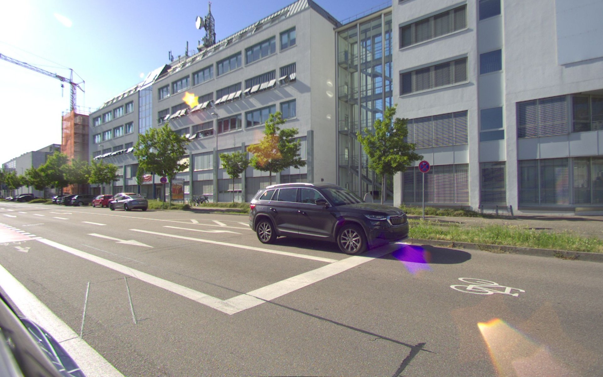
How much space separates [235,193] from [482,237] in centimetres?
3168

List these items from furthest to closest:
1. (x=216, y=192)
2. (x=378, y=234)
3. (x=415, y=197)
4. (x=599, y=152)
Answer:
1. (x=216, y=192)
2. (x=415, y=197)
3. (x=599, y=152)
4. (x=378, y=234)

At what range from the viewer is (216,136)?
3289 centimetres

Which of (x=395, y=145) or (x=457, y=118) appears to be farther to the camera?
(x=457, y=118)

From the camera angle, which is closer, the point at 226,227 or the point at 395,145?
the point at 226,227

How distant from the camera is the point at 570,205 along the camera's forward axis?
17.8 metres

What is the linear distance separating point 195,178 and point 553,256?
1575 inches

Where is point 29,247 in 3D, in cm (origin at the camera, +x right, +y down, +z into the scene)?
(-776, 170, 908)

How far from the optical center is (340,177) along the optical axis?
109ft

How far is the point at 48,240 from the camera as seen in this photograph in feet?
34.4

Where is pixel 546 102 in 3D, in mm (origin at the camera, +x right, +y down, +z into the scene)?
(14719, -4837, 18458)

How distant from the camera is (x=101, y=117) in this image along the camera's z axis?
63.2 meters

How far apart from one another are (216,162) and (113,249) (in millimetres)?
24875

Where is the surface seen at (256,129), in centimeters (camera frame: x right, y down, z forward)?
(-441, -611, 3406)

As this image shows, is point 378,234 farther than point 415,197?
No

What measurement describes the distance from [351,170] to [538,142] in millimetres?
15953

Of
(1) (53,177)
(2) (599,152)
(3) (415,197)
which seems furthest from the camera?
(1) (53,177)

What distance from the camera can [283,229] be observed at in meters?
8.63

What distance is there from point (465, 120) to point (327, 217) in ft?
69.1

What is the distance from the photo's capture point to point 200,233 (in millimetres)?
11562

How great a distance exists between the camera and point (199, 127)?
41.4 m

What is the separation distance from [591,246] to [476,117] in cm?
1624

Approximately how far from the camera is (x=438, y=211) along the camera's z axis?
18476 millimetres
